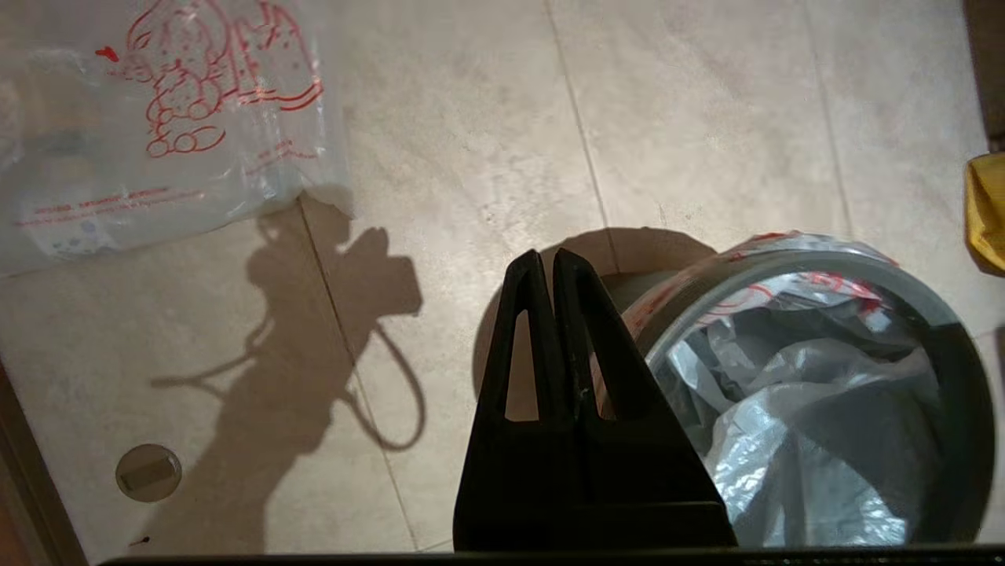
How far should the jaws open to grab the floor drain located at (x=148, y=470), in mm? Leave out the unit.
59

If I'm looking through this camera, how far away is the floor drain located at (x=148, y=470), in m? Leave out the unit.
0.504

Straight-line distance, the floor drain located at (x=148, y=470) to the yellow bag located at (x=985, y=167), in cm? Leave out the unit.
101.0

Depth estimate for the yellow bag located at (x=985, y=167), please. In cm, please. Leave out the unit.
61.4

